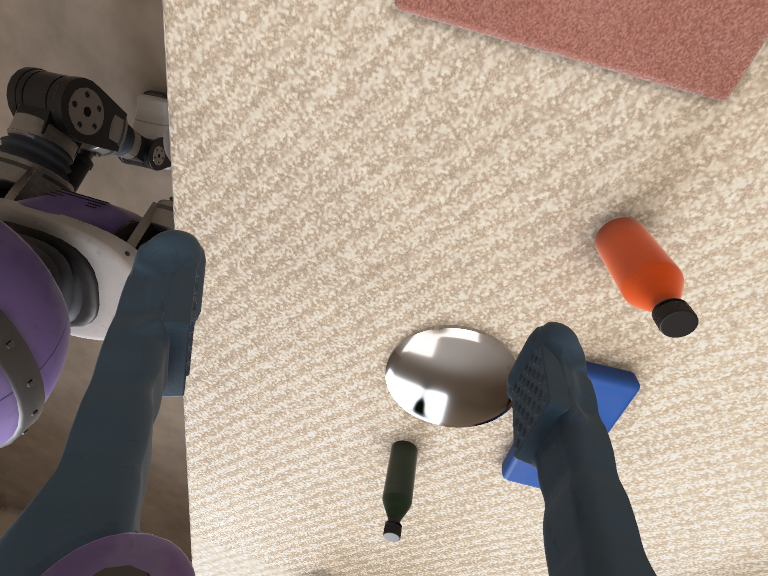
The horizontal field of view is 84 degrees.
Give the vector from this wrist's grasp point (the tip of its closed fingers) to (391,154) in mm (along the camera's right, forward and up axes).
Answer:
(11, 266, 135)

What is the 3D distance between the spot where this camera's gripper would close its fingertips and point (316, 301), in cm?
38.2

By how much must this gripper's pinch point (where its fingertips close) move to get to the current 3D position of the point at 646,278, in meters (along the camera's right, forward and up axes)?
(0.202, 0.184, 0.016)

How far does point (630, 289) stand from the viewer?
32.9 centimetres

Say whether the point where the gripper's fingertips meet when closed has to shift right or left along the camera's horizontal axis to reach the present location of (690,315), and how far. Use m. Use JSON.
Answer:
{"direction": "right", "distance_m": 0.211}

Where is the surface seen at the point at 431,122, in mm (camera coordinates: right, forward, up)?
(43, 380, 149)

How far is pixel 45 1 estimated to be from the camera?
3.478 ft

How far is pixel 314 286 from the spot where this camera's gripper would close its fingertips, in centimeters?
37.1

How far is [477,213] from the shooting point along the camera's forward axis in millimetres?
418

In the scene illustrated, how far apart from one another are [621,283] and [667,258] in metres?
0.037

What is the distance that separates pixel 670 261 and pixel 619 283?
3.8 centimetres

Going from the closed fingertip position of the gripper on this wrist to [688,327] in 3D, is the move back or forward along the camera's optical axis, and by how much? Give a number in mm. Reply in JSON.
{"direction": "forward", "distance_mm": 155}

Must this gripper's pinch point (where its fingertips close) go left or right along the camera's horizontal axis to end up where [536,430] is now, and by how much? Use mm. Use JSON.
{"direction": "right", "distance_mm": 43}

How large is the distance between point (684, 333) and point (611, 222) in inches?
5.36

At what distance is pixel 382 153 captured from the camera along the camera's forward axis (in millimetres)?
402

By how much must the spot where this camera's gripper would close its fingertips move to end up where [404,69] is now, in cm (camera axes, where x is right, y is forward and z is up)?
(2.2, 22.6, 19.5)

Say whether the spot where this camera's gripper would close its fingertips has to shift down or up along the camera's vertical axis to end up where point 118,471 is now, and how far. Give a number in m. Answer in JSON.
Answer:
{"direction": "down", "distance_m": 0.017}

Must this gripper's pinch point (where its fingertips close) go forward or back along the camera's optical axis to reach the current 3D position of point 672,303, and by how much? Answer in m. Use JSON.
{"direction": "forward", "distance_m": 0.158}

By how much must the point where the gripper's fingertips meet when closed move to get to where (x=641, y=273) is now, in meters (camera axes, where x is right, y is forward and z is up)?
(0.201, 0.187, 0.020)

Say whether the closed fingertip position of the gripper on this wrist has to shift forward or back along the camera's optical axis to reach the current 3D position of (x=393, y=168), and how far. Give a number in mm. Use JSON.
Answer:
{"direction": "forward", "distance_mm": 273}
